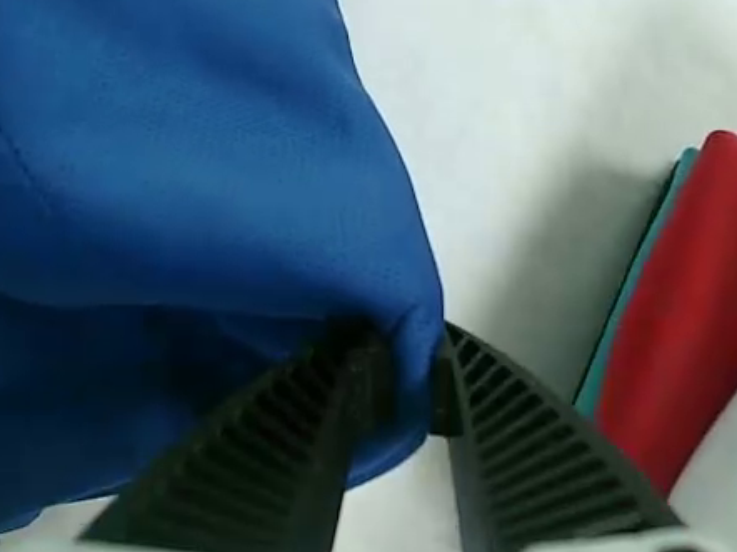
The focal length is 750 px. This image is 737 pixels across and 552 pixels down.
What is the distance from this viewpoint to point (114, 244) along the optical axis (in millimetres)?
116

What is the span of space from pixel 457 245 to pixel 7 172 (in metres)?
0.122

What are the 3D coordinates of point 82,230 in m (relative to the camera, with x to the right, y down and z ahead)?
(-0.041, -0.007, 0.115)

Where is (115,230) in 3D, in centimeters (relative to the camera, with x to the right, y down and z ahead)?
(-3.7, -0.7, 11.6)

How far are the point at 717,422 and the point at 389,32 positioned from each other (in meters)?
0.126

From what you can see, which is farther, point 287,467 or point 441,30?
point 441,30

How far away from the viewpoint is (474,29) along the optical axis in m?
0.199

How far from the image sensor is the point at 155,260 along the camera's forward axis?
4.66 inches

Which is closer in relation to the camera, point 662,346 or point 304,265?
point 304,265

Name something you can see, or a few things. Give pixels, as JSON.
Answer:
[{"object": "blue shirt", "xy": [147, 182]}]

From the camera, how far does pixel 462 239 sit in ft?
0.682

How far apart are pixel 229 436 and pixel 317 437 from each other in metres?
0.011

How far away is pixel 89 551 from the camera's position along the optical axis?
8.2 cm

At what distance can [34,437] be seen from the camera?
17.5 cm

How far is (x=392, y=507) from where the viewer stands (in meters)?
0.220

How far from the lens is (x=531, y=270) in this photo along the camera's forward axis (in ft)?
0.686

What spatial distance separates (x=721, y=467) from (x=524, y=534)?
0.261 feet

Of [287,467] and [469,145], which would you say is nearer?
[287,467]
